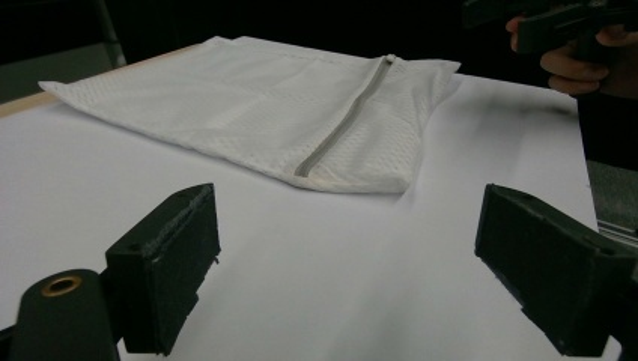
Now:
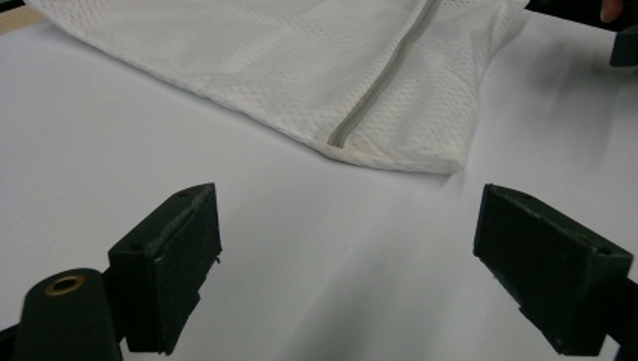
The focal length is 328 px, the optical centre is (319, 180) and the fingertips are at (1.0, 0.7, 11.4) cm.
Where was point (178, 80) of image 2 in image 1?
[167, 136]
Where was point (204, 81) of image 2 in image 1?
[189, 135]
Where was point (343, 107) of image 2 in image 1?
[308, 148]
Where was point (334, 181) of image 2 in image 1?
[301, 204]
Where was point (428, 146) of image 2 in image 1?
[378, 169]
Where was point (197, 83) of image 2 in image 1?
[184, 137]
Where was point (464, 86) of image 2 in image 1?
[408, 126]
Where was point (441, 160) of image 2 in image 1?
[390, 178]
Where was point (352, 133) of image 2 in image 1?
[315, 165]
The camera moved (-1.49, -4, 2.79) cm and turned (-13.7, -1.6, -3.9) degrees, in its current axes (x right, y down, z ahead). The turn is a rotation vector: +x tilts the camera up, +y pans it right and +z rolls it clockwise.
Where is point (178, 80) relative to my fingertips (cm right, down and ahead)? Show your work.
In image 1: (167, 136)
Lens distortion: small
Corrected for the turn = (167, 136) rotated by (13.7, 1.6, 3.9) degrees = (174, 42)
Disparity in y = 42 − 80 = -38 px
Pixels from centre = 42 − 180 = -138 px
Depth = (focal length × move down − pixels from centre × move ahead) / disparity = (328 × (-4) − (-138) × 2.79) / (-38) = (-1312 − (-385.02)) / (-38) = -926.98 / (-38) = 24.4 cm
Right of the camera = (x − centre x) × depth / focal length = (178 − 319) × 24.4 / 328 = -10.5 cm
Down from the camera = (y − centre y) × depth / focal length = (80 − 180) × 24.4 / 328 = -7.4 cm
Offset = (right, down, depth) − fingertips = (-10.5, -7.4, 24.4) − (1.0, 0.7, 11.4) = (-11.5, -8.1, 13.0) cm
Would closing now pinch that exact spot? no
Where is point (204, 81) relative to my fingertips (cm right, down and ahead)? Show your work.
In image 1: (189, 135)
Lens distortion: small
Corrected for the turn = (189, 135) rotated by (13.7, 1.6, 3.9) degrees = (197, 43)
Disparity in y = 43 − 81 = -38 px
Pixels from centre = 43 − 180 = -137 px
Depth = (focal length × move down − pixels from centre × move ahead) / disparity = (328 × (-4) − (-137) × 2.79) / (-38) = (-1312 − (-382.23)) / (-38) = -929.77 / (-38) = 24.5 cm
Right of the camera = (x − centre x) × depth / focal length = (204 − 319) × 24.5 / 328 = -8.6 cm
Down from the camera = (y − centre y) × depth / focal length = (81 − 180) × 24.5 / 328 = -7.4 cm
Offset = (right, down, depth) − fingertips = (-8.6, -7.4, 24.5) − (1.0, 0.7, 11.4) = (-9.6, -8.1, 13.1) cm
Would closing now pinch that exact spot? no
